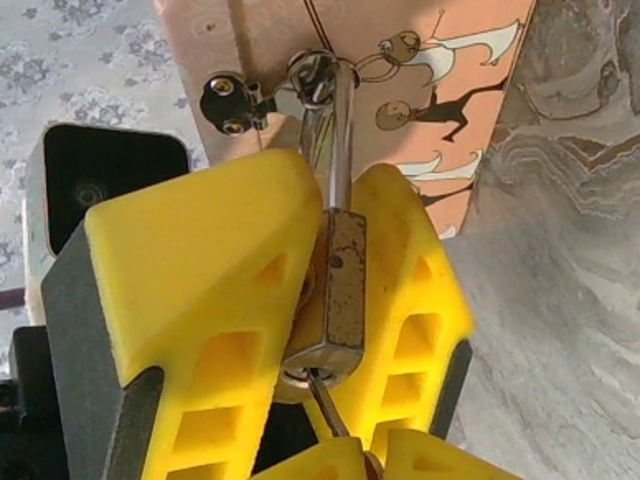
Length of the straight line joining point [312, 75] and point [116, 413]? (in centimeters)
That's roughly 8cm.
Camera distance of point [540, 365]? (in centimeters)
The camera is 20cm from point [540, 365].
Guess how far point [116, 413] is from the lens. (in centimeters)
About 10cm from the camera.
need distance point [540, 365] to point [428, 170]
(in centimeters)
It comes to 7cm.
